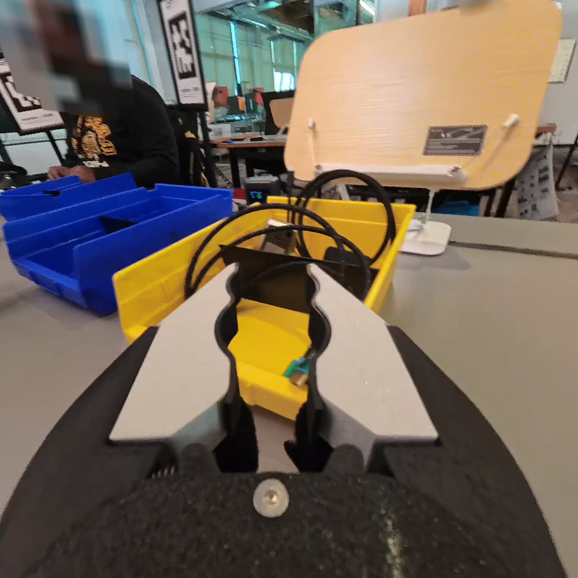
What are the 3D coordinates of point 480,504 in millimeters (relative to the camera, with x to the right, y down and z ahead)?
(34, 39, 53)

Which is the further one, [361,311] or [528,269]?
[528,269]

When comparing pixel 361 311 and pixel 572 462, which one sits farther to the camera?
pixel 572 462

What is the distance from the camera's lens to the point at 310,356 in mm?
213

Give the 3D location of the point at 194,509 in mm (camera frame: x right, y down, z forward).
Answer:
(-16, 36, 46)

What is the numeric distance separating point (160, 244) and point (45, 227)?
21.2cm

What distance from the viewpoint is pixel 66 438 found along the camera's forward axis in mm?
60

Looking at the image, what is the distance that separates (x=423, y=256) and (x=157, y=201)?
0.530 metres

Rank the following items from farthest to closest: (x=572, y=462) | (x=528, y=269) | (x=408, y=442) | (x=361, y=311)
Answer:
(x=528, y=269) > (x=572, y=462) > (x=361, y=311) > (x=408, y=442)

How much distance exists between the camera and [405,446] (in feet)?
0.202

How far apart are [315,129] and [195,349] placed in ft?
1.660

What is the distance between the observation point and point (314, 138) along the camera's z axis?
49.9cm

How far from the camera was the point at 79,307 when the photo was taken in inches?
15.76

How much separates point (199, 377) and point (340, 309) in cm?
5.2

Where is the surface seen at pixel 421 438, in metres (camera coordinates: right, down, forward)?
(0.028, 0.032, 0.063)

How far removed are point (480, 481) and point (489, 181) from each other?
0.448m

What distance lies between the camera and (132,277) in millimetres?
263

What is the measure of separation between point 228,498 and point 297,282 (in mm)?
293

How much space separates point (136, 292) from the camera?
0.268 metres

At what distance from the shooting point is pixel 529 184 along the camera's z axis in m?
2.018

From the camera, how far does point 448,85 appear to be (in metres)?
0.423

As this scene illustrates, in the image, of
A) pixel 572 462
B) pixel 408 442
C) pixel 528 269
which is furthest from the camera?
pixel 528 269
